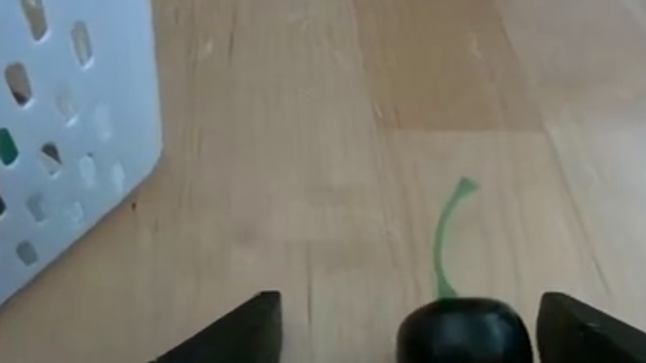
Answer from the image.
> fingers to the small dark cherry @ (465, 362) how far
0.027 m.
